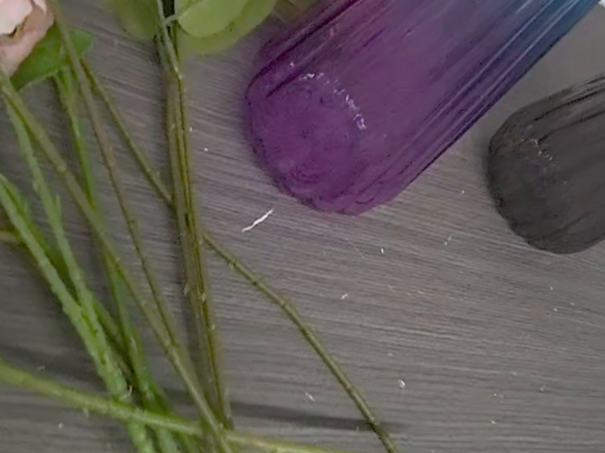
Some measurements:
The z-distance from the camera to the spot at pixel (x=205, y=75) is 34 cm.
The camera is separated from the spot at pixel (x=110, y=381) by 23 cm.
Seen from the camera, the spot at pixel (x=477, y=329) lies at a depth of 39 cm.
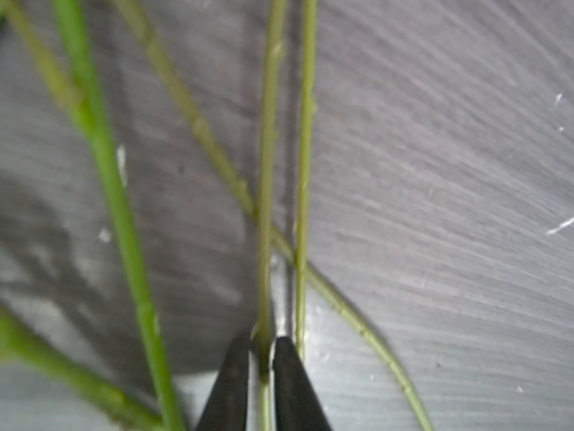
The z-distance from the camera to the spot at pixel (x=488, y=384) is 16 cm.
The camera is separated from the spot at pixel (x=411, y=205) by 11 cm.
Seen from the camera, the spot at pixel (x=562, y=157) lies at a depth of 13 cm.
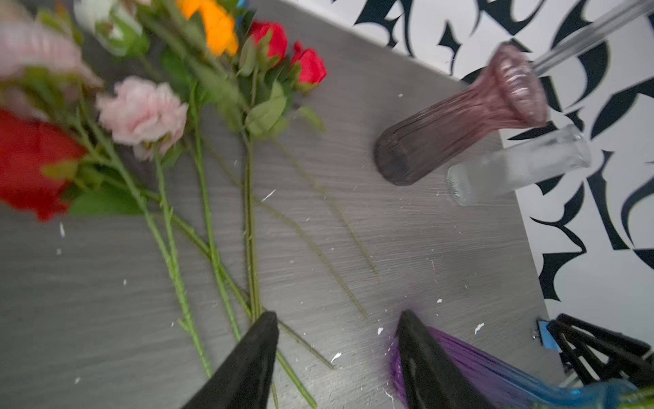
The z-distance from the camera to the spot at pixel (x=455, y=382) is 6 cm.
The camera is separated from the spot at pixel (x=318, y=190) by 35 cm.
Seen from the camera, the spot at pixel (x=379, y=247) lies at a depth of 37 cm.
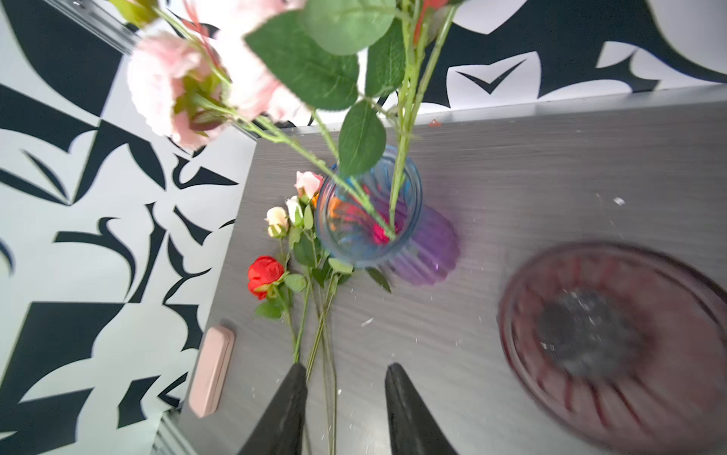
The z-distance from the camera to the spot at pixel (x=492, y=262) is 35 cm.
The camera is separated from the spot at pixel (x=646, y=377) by 26 cm.
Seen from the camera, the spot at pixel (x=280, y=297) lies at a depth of 51 cm.
